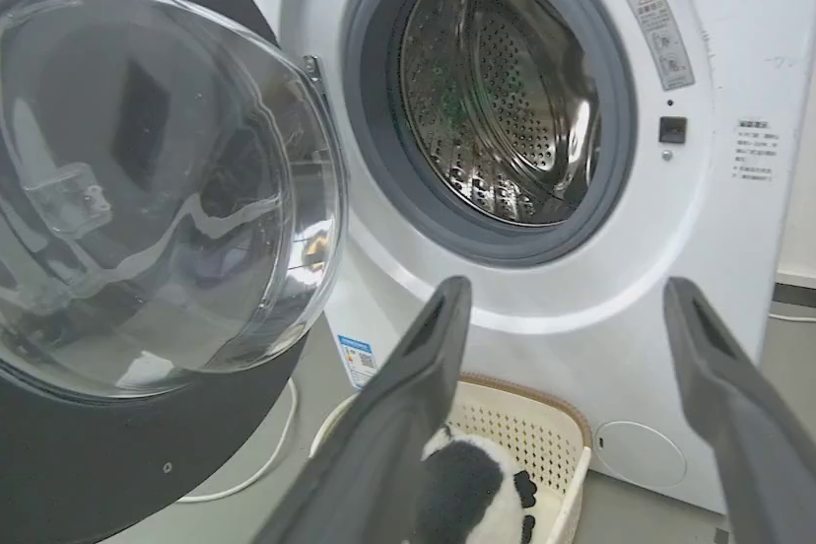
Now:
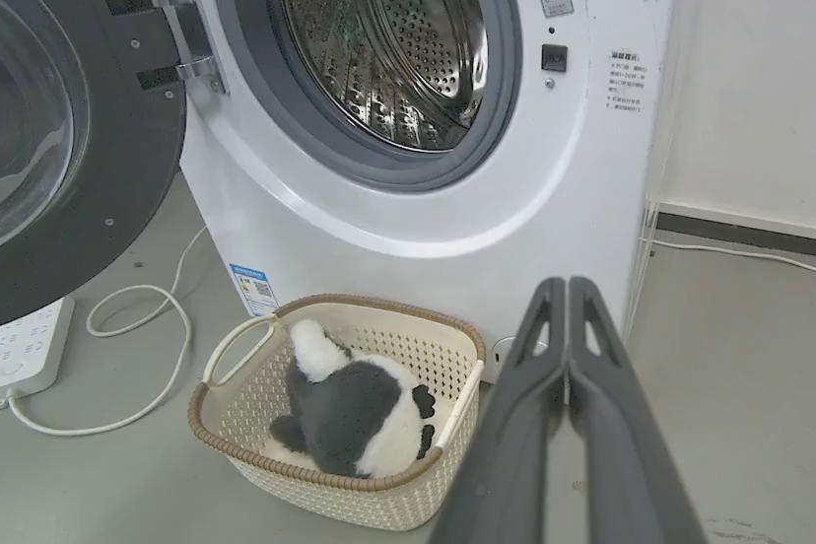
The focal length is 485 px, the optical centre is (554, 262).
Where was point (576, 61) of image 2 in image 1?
[697, 132]
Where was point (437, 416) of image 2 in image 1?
[538, 506]
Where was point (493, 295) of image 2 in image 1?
[602, 373]
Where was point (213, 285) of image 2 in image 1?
[319, 355]
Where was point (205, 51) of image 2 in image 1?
[335, 139]
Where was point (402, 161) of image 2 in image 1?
[508, 235]
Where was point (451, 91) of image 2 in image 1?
[547, 164]
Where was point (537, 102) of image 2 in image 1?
[653, 174]
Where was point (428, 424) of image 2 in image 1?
[528, 514]
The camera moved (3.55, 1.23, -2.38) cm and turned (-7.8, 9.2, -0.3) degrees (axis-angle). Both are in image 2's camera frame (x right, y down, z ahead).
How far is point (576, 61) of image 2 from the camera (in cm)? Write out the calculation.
Match in image 1: (697, 132)
Lens distortion: small
Corrected for the turn = (697, 132) rotated by (7.8, -9.2, 0.3) degrees = (621, 64)
Shift in x = 621 - 576 = 45 px
Pixels from centre = 621 - 554 = 67 px
Depth = (focal length * move right - pixels from centre * move ahead) / shift = (485 * 3.55 - 67 * (-2.38)) / 45 = (1721.75 - (-159.46)) / 45 = 1881.21 / 45 = 41.8 cm
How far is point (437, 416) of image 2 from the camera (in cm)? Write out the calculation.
Match in image 1: (538, 506)
Lens distortion: small
Corrected for the turn = (538, 506) rotated by (7.8, -9.2, 0.3) degrees = (461, 431)
Shift in x = 461 - 437 = 24 px
Pixels from centre = 461 - 554 = -93 px
Depth = (focal length * move right - pixels from centre * move ahead) / shift = (485 * 3.55 - (-93) * (-2.38)) / 24 = (1721.75 - 221.34) / 24 = 1500.41 / 24 = 62.5 cm
